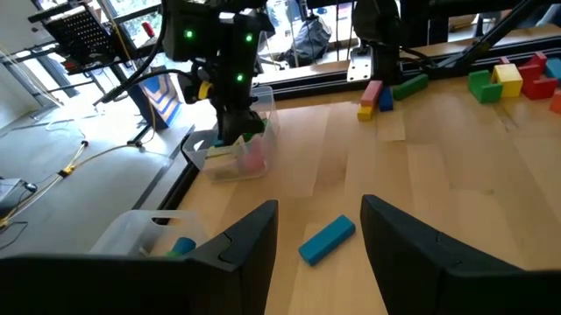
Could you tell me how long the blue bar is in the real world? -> ~76 millimeters
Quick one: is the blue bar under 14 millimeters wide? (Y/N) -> N
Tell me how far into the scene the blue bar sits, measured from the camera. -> ~351 millimeters
